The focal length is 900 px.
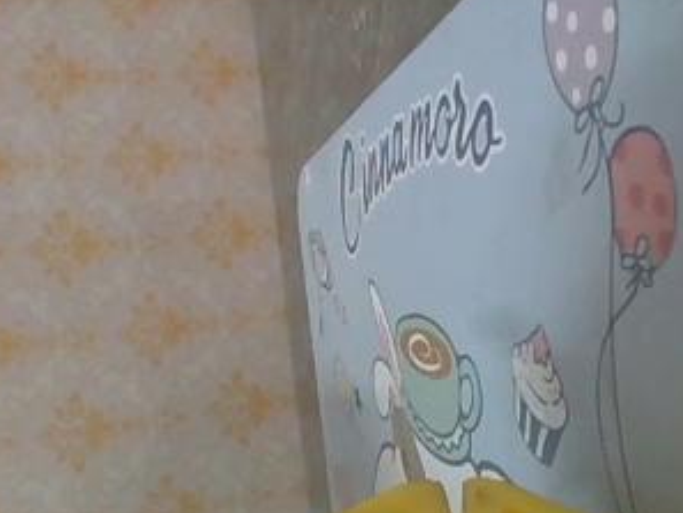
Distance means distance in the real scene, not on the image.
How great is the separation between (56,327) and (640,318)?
0.69 metres

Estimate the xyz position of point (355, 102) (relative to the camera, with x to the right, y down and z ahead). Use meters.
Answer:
(0.007, -0.078, 0.454)

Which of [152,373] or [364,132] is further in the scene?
[152,373]

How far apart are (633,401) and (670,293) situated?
0.01 metres

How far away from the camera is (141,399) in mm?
737

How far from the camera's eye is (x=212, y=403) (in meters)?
0.75

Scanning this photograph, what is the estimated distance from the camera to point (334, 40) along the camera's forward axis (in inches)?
19.03

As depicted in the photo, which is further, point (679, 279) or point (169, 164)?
point (169, 164)

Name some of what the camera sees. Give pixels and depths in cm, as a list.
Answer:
- key (392,380): 17.5 cm

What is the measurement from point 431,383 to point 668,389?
70 millimetres

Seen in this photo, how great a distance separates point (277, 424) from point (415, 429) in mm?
603

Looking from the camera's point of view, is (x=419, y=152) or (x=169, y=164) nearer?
(x=419, y=152)

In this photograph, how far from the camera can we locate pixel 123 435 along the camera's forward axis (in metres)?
0.73

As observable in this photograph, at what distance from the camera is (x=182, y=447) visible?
0.74 metres

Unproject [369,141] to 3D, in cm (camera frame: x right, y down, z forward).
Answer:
(0.5, -2.2, 17.3)

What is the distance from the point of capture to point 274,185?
2.284 feet

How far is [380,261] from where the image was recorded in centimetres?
17.5

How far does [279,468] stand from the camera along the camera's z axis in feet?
2.46
